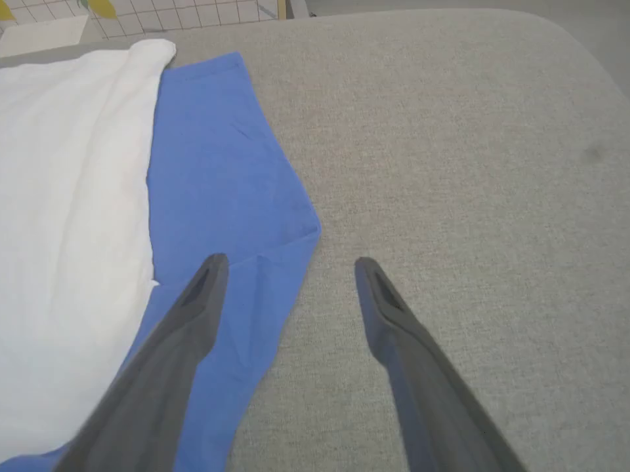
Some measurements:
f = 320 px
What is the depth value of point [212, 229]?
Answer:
0.230 meters
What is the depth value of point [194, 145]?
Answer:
0.263 meters
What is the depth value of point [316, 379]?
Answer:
0.201 meters
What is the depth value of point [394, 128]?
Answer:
0.289 meters
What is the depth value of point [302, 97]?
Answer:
0.298 meters
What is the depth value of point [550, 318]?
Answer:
0.238 meters
